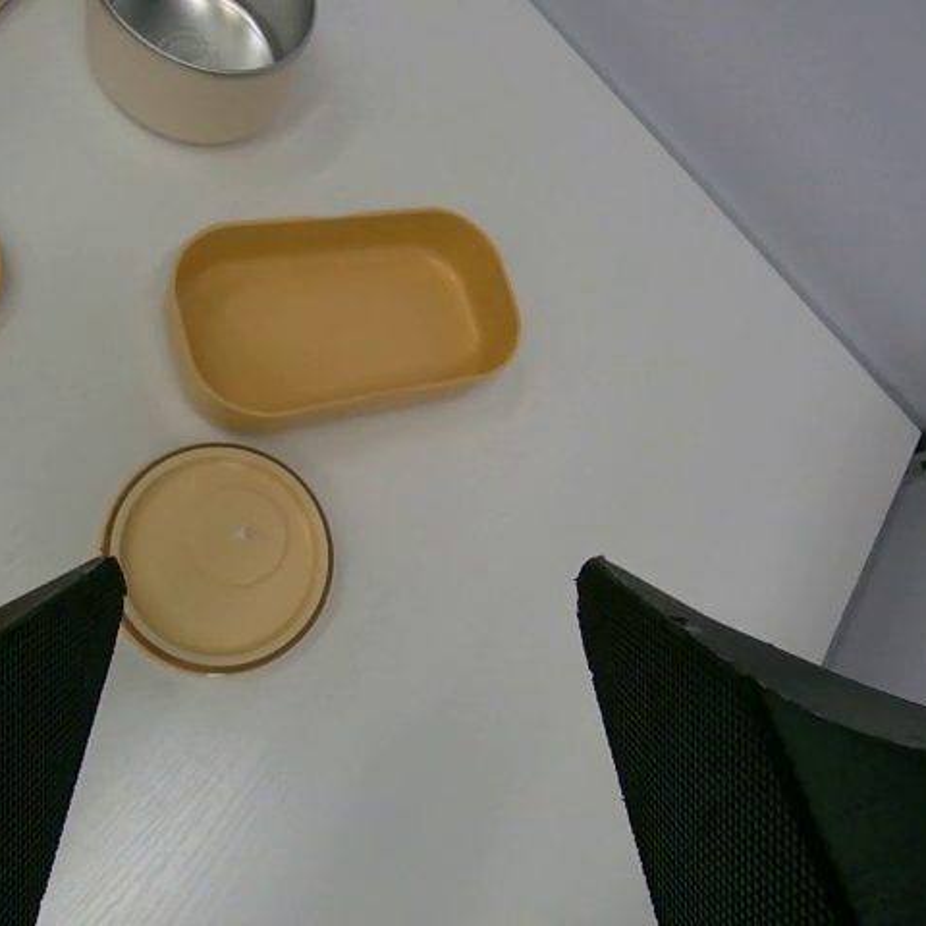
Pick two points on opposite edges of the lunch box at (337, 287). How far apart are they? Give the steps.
Physical size ≈ 10.0 cm
Edges: (322, 218), (362, 401)
Apparent size = √((362 - 322)² + (401 - 218)²) = 187 px
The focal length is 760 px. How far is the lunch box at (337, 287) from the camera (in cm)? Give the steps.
Distance = focal length × physical size / apparent size = 760 × 10.0 / 187 = 40.6 cm
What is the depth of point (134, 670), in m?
0.35
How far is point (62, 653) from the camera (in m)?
0.12
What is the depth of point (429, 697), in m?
0.40
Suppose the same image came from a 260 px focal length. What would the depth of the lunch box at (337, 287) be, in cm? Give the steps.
Distance = focal length × physical size / apparent size = 260 × 10.0 / 187 = 13.9 cm
